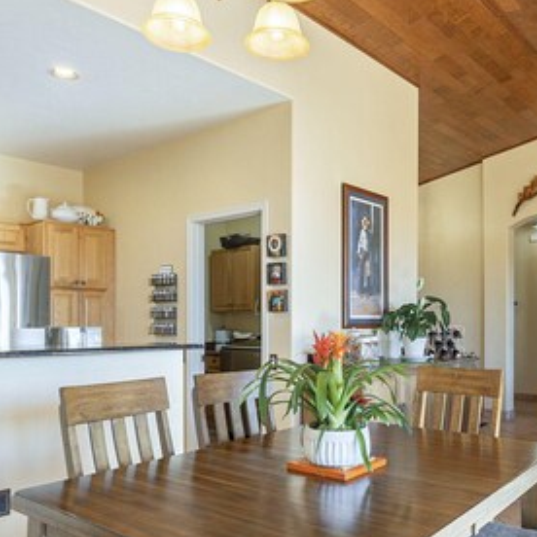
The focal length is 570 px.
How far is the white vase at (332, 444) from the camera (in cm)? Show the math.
Opposite edges: (302, 447), (371, 445)
Physical size: about 19.8 cm
Apparent size = sqrt((371 - 302)^2 + (447 - 445)^2) = 69 px
Depth = focal length * physical size / apparent size = 570 * 19.8 / 69 = 163.6 cm
